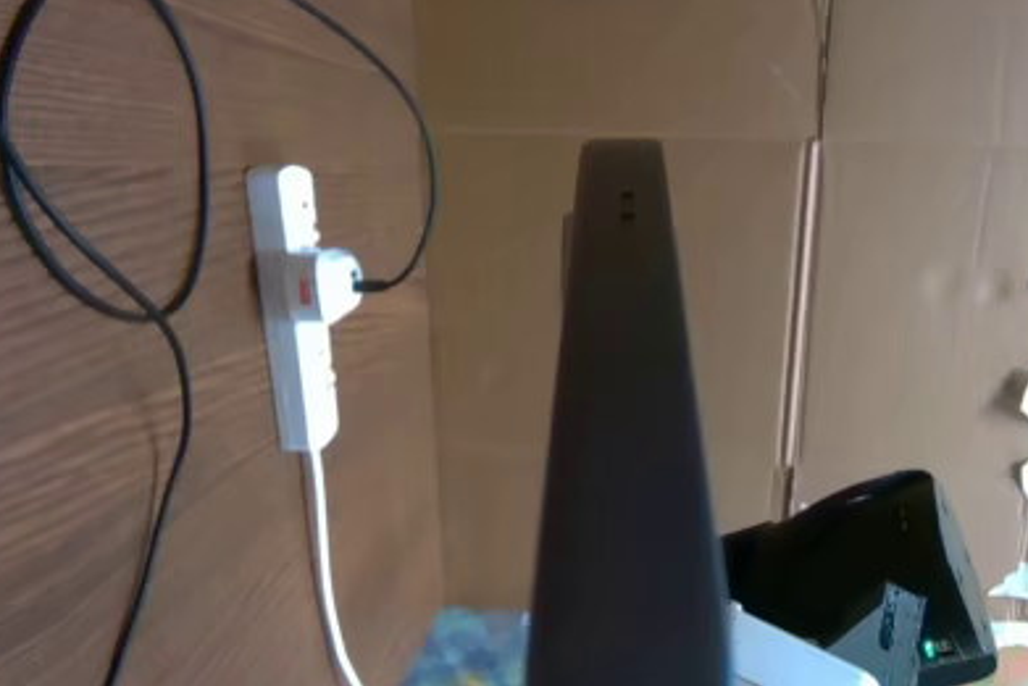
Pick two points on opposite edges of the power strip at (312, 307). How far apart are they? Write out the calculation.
True span ≈ 20.6 cm
Edges: (297, 165), (328, 442)
Span in the image = √((328 - 297)² + (442 - 165)²) = 279 px
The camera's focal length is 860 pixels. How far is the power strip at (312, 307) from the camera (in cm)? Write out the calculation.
Depth = focal length × true span / span in the image = 860 × 20.6 / 279 = 63.5 cm
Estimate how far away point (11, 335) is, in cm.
37.9
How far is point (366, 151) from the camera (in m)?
0.794
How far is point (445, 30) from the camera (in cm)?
92.5
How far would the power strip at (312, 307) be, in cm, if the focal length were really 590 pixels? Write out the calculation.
Depth = focal length × true span / span in the image = 590 × 20.6 / 279 = 43.6 cm
